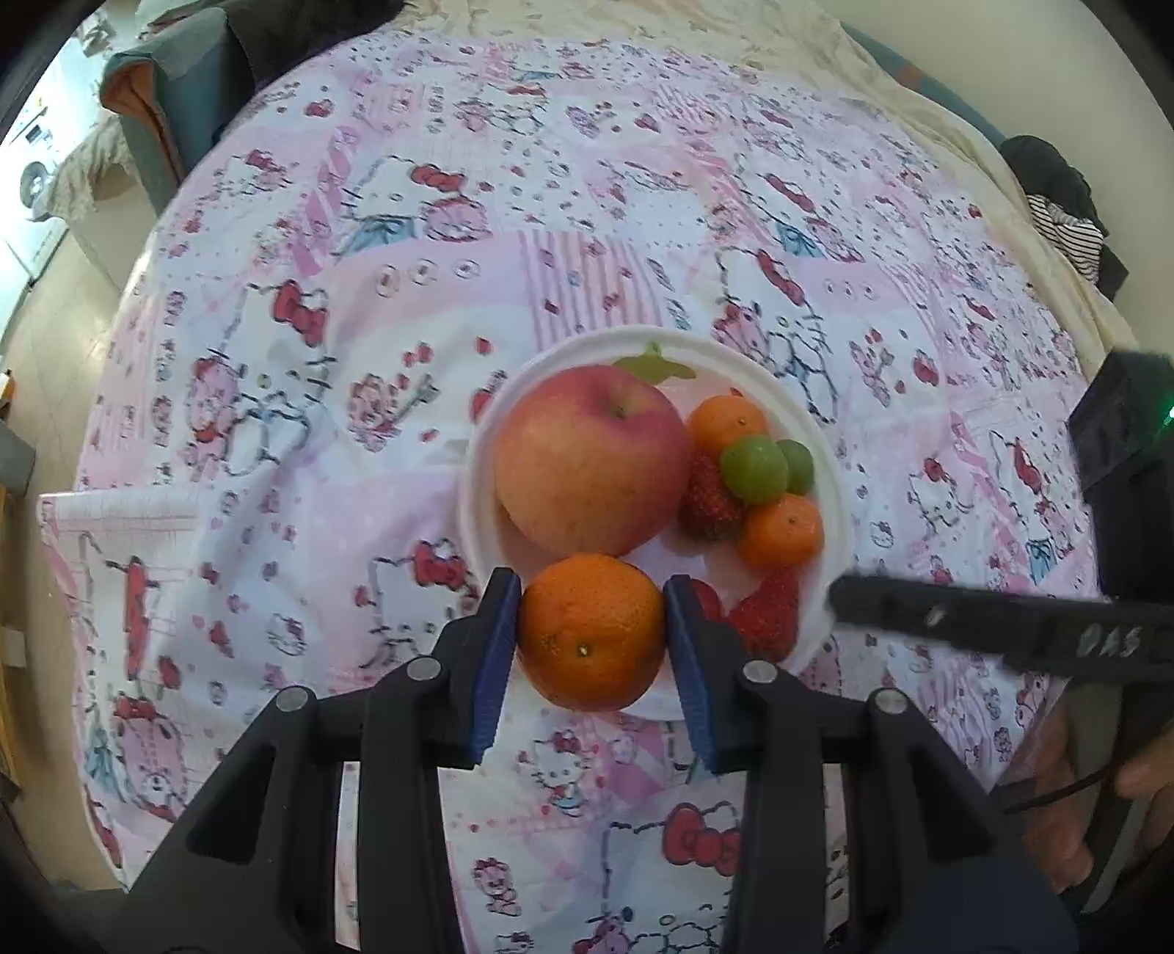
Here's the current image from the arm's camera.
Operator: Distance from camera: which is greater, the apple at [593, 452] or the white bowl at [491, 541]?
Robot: The white bowl is further.
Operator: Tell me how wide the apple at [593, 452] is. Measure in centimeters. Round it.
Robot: I'd put it at 8 centimeters.
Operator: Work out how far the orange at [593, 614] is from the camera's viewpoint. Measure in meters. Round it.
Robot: About 0.11 meters from the camera.
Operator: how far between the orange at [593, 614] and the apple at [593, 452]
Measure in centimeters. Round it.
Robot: It comes to 6 centimeters.
